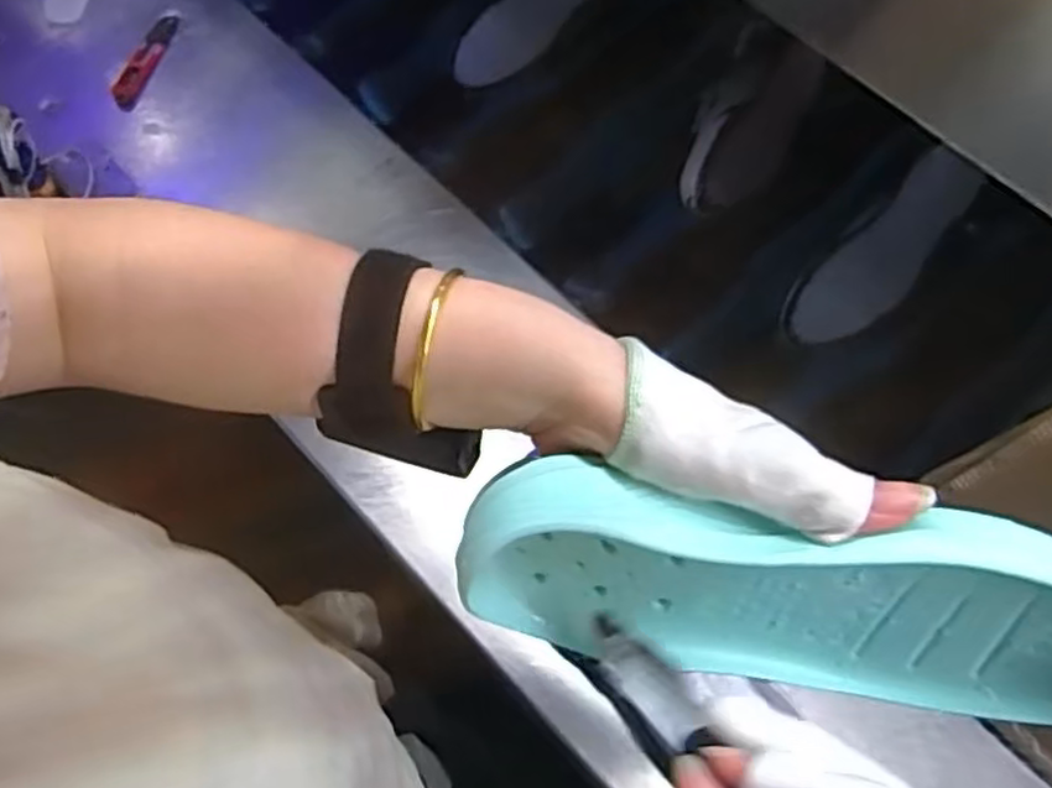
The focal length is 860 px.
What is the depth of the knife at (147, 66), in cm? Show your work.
Opposite edges: (172, 12), (118, 107)
Actual size parallel to the image plane ≈ 10.0 cm
Size in pixels = √((172 − 118)² + (107 − 12)²) = 109 px
Depth = focal length × actual size / size in pixels = 860 × 10.0 / 109 = 78.9 cm
